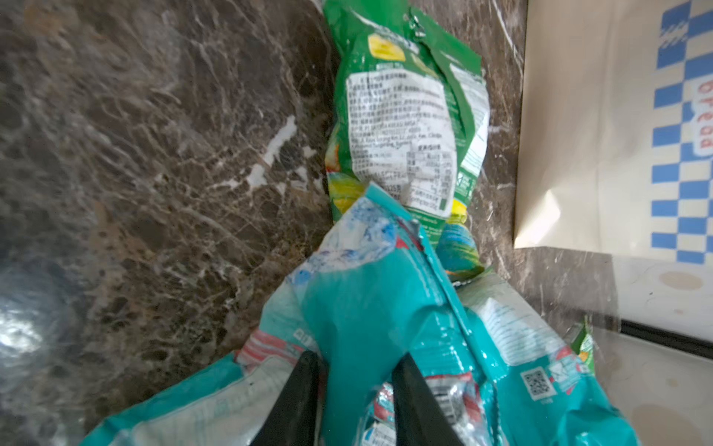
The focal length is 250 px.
**Question for the scene: gripper goes 10 cm ahead in its facing direction — is the green packet near x=412, y=106 still beyond it? Reply YES or NO.**
NO

**To line the tool tip up with the green packet near x=412, y=106, do you move up or down in the image?**
up

**is the green packet near x=412, y=106 left of the jaws
Reply YES or NO.**
NO

